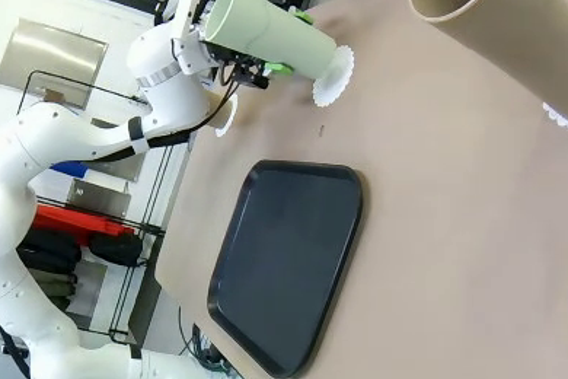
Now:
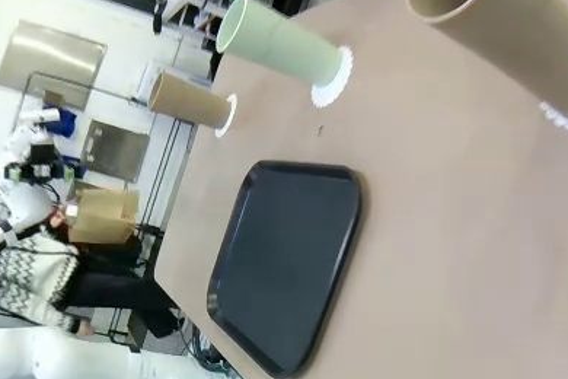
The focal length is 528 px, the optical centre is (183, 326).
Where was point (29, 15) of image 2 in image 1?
[30, 13]
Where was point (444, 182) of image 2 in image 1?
[446, 183]
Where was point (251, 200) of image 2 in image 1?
[252, 200]
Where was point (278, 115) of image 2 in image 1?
[280, 115]
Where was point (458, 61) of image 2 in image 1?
[459, 61]
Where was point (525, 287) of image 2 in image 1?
[526, 288]
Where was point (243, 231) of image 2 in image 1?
[244, 230]
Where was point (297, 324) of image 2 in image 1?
[298, 324]
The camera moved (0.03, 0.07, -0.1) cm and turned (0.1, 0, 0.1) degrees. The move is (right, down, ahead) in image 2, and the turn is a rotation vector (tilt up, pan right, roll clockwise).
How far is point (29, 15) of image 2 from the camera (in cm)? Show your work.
Match in image 1: (30, 13)
Lens distortion: too large to triangulate
Estimated depth ≈ 382.0 cm
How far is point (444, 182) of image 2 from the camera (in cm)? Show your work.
Match in image 1: (446, 183)
Lens distortion: too large to triangulate
Estimated depth ≈ 43.2 cm
